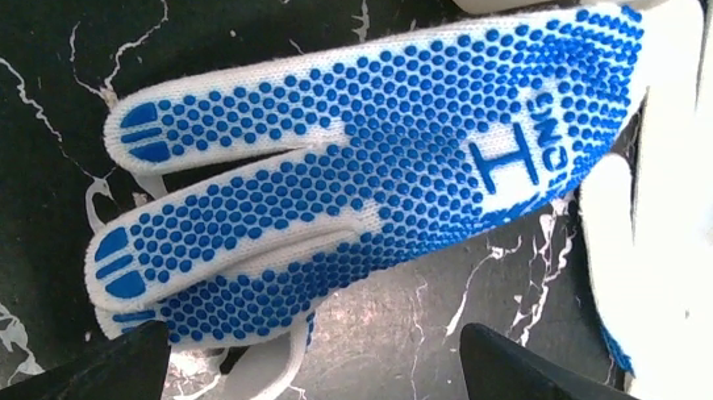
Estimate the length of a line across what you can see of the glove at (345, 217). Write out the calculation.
Real size ≈ 14.9 cm
Opposite edges: (86, 270), (588, 169)
Size in the image = sqrt((588 - 86)^2 + (270 - 169)^2) = 512 px
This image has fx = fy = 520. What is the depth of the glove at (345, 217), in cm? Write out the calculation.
Depth = focal length * real size / size in the image = 520 * 14.9 / 512 = 15.1 cm
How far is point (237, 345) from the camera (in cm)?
14.5
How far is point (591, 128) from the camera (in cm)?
14.8
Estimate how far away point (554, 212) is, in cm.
21.6
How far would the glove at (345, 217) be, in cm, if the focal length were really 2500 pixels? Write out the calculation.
Depth = focal length * real size / size in the image = 2500 * 14.9 / 512 = 72.8 cm
